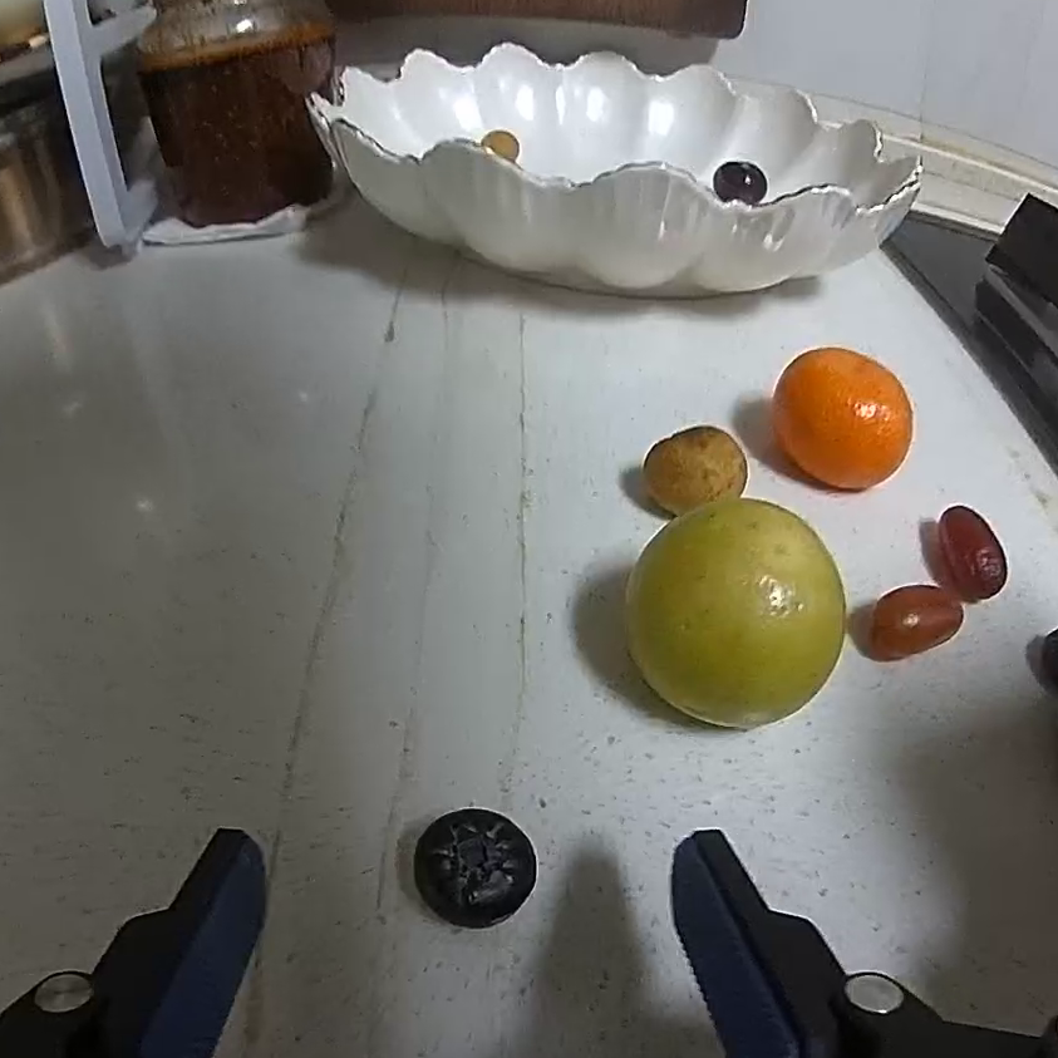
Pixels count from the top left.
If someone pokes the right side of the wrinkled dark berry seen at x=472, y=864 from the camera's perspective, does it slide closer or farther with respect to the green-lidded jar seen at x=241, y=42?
closer
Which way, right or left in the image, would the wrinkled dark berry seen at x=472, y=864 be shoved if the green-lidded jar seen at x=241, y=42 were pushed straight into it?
right
